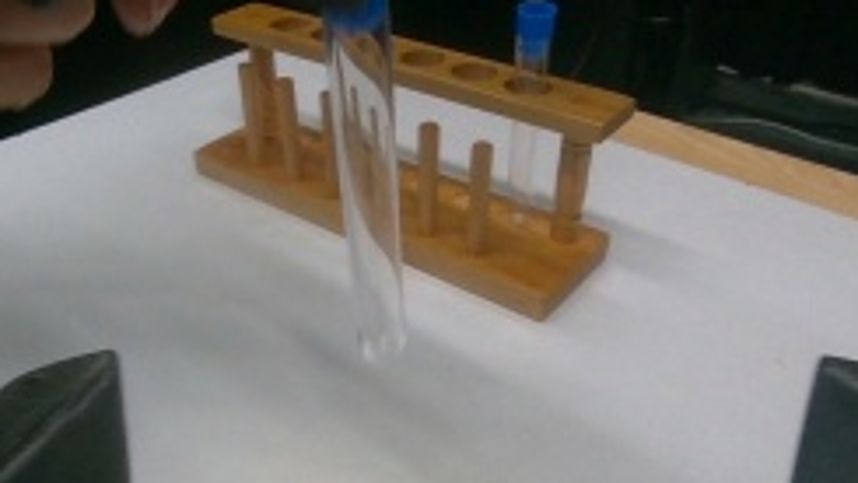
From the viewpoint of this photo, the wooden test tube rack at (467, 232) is 0.365 m away.
